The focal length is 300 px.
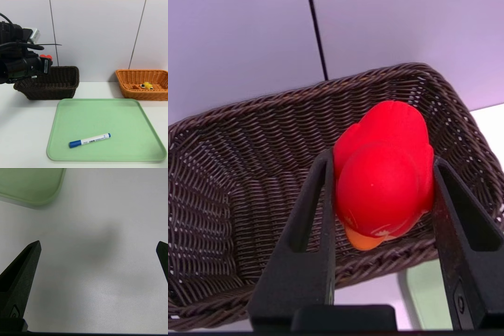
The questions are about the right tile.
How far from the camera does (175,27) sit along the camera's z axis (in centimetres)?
25.8

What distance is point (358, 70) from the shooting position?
0.327 meters

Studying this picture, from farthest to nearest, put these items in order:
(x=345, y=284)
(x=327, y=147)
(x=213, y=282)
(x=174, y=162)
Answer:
1. (x=327, y=147)
2. (x=174, y=162)
3. (x=213, y=282)
4. (x=345, y=284)

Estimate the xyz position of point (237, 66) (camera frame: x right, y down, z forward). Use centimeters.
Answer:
(-9.5, -9.8, 29.8)

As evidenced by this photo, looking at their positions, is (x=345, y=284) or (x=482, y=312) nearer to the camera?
(x=482, y=312)

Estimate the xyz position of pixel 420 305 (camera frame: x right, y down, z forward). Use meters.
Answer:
(0.084, 0.135, 0.288)

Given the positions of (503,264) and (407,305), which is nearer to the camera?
(503,264)

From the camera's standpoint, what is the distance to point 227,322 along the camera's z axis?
8.62 inches

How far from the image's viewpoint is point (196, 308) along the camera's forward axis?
22.3 centimetres

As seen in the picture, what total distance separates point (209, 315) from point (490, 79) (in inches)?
15.49

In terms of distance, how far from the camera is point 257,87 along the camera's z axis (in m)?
0.321

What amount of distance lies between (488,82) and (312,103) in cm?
23.4

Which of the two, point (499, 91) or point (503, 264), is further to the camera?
point (499, 91)

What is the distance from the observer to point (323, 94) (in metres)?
0.314

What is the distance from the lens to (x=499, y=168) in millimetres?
243

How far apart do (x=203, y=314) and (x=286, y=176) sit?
187 millimetres

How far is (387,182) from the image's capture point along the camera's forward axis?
0.299 ft

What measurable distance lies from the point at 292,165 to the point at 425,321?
0.228 m

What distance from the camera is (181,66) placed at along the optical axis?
11.29 inches

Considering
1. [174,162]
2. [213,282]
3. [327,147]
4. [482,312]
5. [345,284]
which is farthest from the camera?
[327,147]

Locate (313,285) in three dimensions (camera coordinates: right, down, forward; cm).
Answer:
(-0.5, 2.7, 6.9)

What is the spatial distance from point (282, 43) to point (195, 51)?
7.7 centimetres

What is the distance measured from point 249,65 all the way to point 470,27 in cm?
23.2
